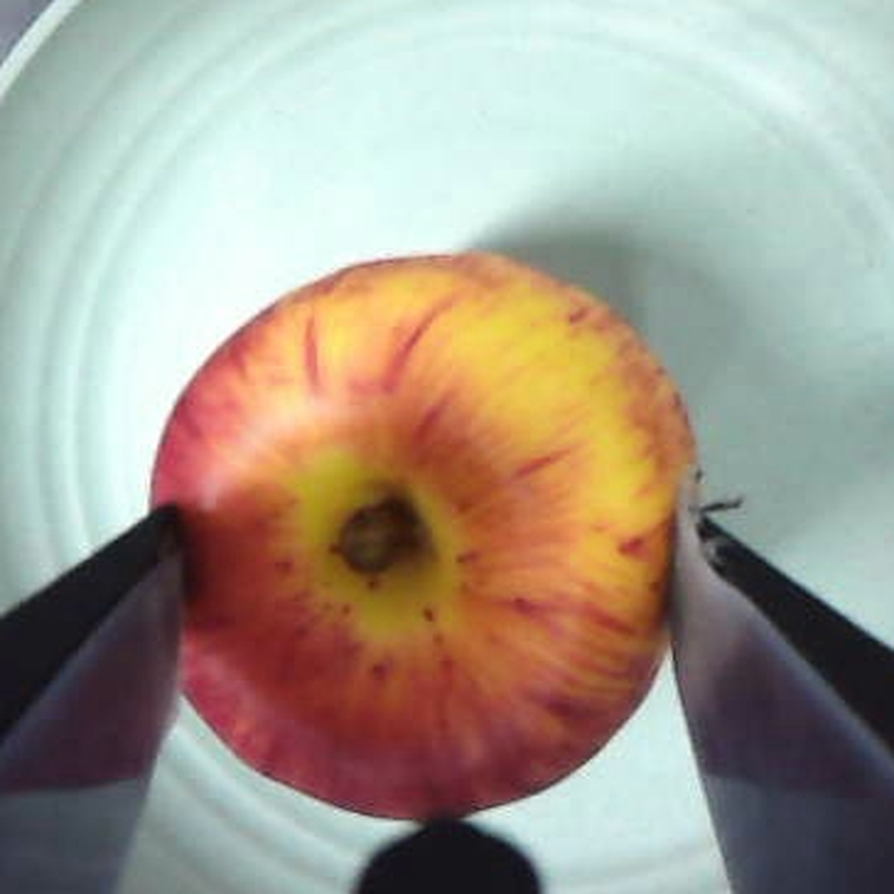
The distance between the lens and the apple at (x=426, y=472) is 0.121 metres.
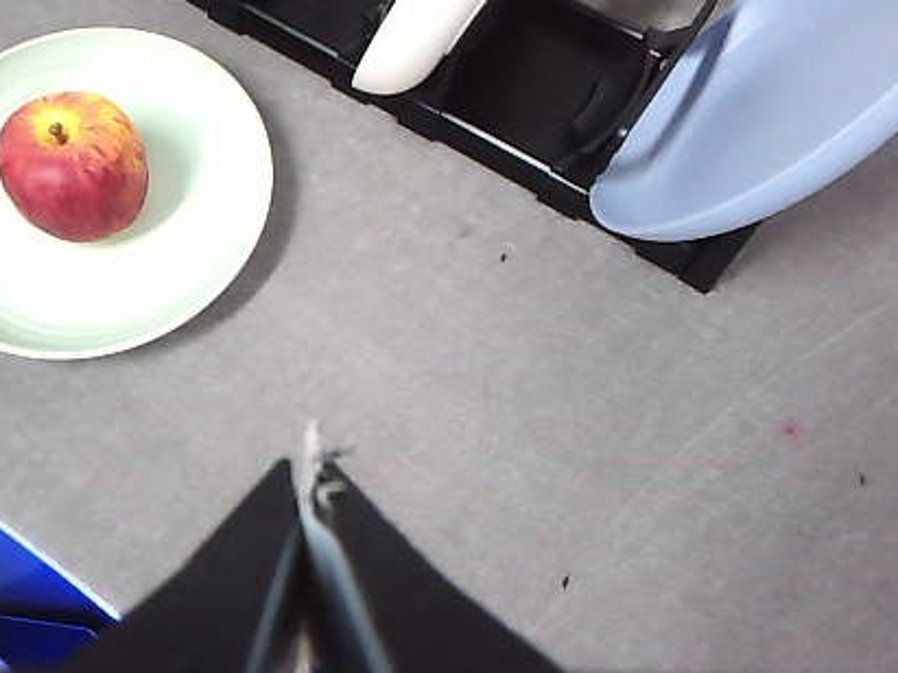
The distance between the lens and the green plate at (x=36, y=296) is 0.510 metres.
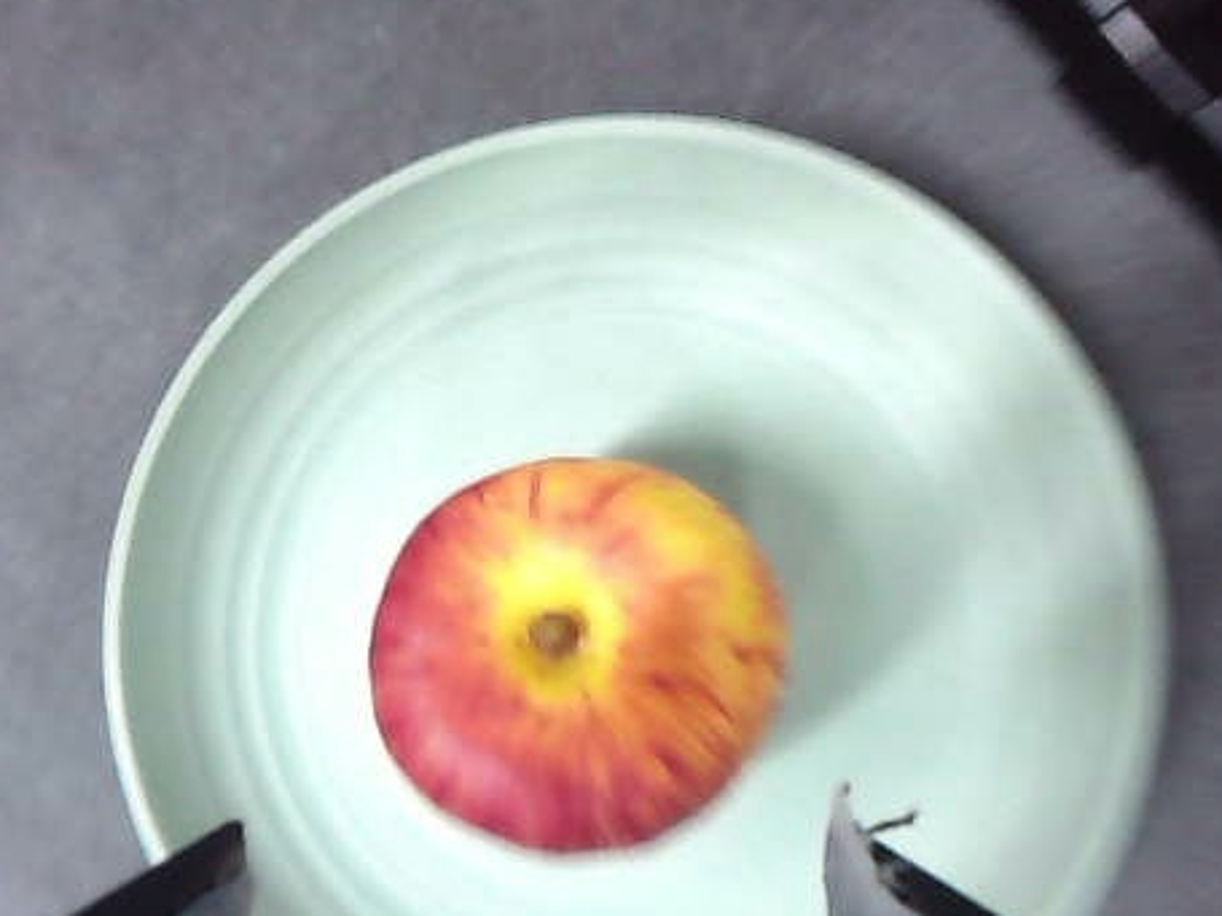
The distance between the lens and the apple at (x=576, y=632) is 0.186 metres.
